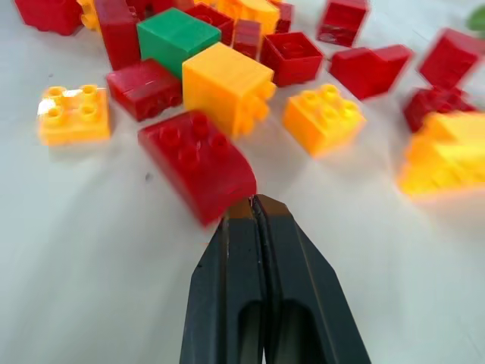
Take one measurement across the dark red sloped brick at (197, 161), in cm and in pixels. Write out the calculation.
Actual size ≈ 3.2 cm
Edge pixels: (170, 182), (227, 139)
Size in the image = √((227 − 170)² + (182 − 139)²) = 71 px
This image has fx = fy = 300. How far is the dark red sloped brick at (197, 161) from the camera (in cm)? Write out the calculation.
Distance = focal length × actual size ÷ size in the image = 300 × 3.2 ÷ 71 = 13.5 cm
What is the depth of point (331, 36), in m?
0.242
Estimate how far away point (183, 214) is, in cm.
13.5
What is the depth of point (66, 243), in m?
0.122
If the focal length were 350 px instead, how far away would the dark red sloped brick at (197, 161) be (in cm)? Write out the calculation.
Distance = focal length × actual size ÷ size in the image = 350 × 3.2 ÷ 71 = 15.8 cm
